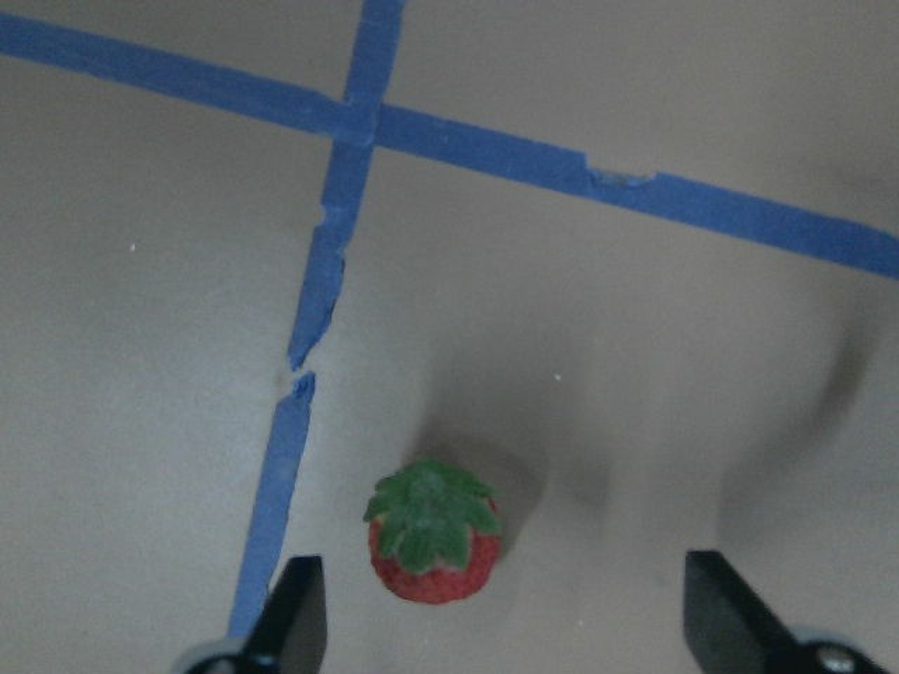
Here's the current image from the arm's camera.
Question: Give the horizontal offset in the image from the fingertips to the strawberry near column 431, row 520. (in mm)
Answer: left by 16 mm

